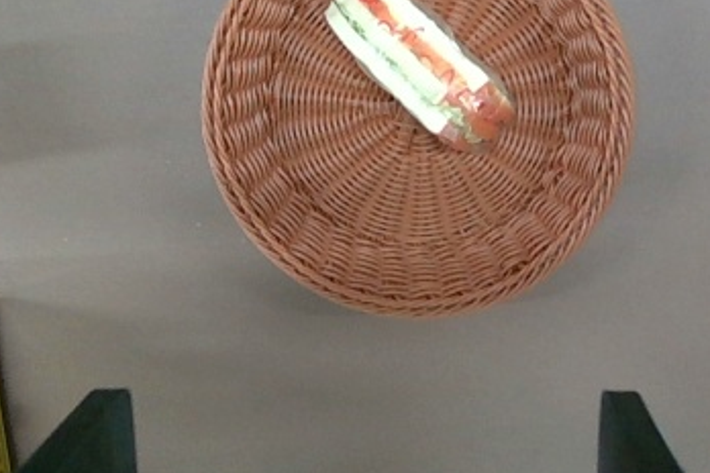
How far ahead of the fingertips, along the gripper's axis, is the wrapped triangular sandwich seen at column 421, row 54?

0.331m

My hand camera: how far up or down to the wrapped triangular sandwich seen at column 421, row 54 from my aim?

up: 0.056m

How far do I shift left or right to line up with the wrapped triangular sandwich seen at column 421, row 54?

right: 0.008m

